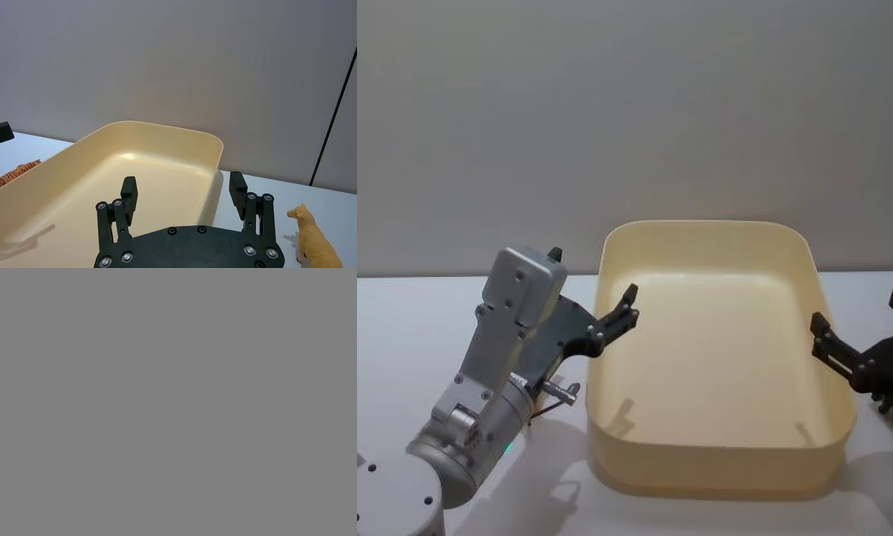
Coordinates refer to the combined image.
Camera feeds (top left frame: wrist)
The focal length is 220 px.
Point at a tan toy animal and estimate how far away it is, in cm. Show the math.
Position in the image: (312, 245)
Endpoints: (297, 250), (323, 234)
Span in pixels = sqrt((323 - 297)^2 + (250 - 234)^2) = 31 px
Real span: about 3.7 cm
Distance from the camera = focal length * real span / span in pixels = 220 * 3.7 / 31 = 26.3 cm
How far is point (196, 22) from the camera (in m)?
0.362
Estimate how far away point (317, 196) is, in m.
0.393
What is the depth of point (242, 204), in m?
0.152
